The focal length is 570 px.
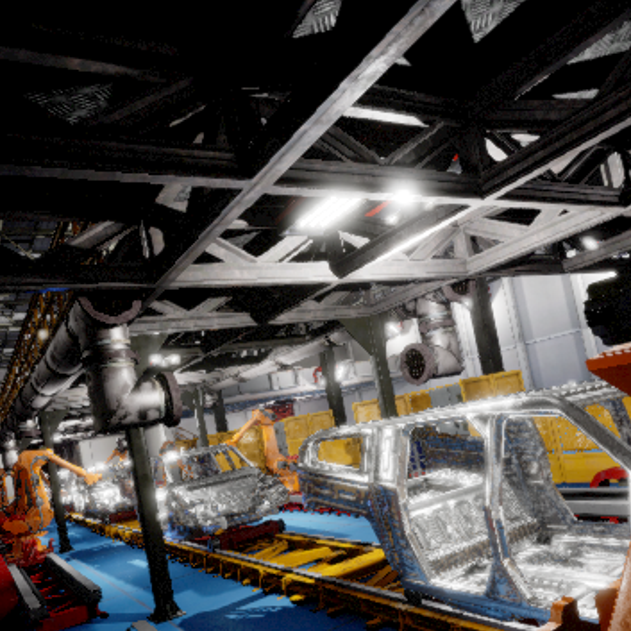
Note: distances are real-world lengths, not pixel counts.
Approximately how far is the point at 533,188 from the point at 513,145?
39 centimetres

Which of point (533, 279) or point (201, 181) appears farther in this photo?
point (533, 279)

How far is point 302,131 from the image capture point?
3060mm

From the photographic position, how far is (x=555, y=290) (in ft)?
101

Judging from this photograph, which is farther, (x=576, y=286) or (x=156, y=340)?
(x=576, y=286)

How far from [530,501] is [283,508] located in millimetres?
9044

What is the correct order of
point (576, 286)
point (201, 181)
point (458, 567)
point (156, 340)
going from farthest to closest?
point (576, 286) → point (156, 340) → point (458, 567) → point (201, 181)

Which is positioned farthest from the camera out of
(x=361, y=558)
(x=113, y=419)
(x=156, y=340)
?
(x=156, y=340)

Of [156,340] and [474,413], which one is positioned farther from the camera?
[156,340]

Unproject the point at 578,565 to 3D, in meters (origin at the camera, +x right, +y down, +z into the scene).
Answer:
(2.23, 2.13, 4.65)

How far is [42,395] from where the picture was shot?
31.1ft

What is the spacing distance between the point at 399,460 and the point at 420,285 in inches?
163

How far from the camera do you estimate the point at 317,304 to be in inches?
336

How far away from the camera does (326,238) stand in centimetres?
647

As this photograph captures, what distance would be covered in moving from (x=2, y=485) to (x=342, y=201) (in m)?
22.6

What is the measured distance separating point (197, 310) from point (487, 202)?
13.4ft

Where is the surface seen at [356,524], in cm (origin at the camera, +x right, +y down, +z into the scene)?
(73, 375, 980)

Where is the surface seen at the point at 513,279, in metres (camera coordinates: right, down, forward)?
(11.04, -1.80, 32.90)

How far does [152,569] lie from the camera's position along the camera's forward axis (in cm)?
627

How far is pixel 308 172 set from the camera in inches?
152

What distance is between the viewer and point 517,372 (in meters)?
13.3

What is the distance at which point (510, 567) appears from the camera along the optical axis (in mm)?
3476

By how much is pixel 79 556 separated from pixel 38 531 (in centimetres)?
172
